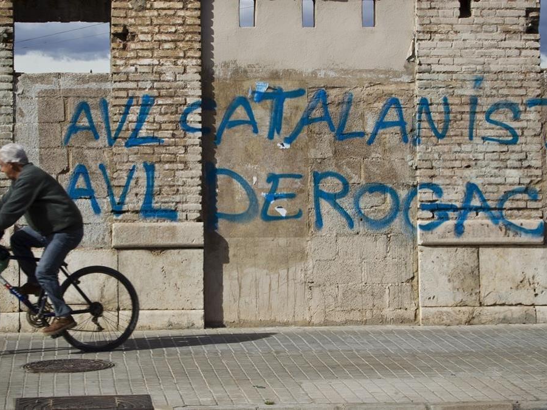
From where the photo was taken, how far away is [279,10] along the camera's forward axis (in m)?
10.1

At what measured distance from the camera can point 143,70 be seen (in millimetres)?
9815

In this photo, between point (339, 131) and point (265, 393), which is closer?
point (265, 393)

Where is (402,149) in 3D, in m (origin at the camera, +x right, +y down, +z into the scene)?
(1.36, -0.59, 10.16)

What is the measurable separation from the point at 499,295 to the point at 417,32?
2.87m

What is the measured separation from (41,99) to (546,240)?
5.44m

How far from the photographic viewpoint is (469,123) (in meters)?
10.1

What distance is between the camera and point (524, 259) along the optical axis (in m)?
10.1

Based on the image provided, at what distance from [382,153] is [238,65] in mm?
1767

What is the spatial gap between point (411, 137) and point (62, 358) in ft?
14.2

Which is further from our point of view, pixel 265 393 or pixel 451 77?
pixel 451 77

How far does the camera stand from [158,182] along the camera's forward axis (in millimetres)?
9786

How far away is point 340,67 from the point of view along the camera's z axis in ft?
33.3

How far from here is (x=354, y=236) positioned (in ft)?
33.0

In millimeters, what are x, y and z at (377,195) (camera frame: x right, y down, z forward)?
(1091, -102, 10121)

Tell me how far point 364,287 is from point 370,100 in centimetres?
196

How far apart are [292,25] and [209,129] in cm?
140

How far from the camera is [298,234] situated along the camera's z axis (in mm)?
10034

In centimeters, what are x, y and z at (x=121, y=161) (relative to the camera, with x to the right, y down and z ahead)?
(-154, -44, 977)

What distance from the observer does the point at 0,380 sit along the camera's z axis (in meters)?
7.13
